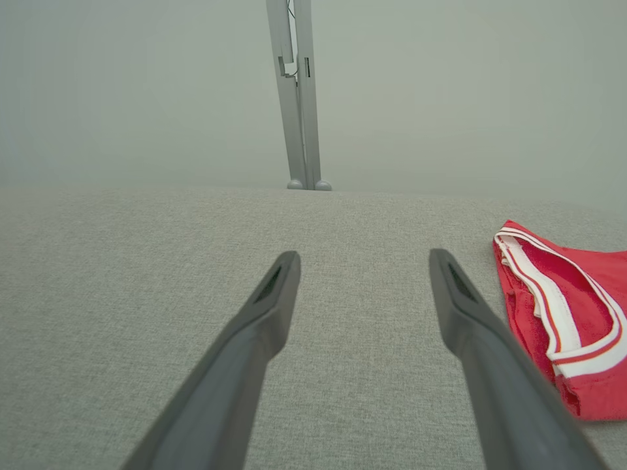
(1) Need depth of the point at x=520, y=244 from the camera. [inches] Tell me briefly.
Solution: 11.5 inches, roughly.
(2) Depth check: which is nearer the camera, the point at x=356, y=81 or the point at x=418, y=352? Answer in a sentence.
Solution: I'd say the point at x=418, y=352.
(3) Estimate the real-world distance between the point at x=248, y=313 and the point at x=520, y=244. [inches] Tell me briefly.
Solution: About 11.8 inches apart.
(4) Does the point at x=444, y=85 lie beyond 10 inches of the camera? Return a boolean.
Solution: True
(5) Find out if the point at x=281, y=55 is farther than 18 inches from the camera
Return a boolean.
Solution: True
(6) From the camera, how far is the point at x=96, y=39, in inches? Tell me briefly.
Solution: About 27.4 inches from the camera.
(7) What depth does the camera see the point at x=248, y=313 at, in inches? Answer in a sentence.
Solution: It's 3.3 inches away.
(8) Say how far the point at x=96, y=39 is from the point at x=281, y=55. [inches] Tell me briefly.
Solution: Close to 15.5 inches.
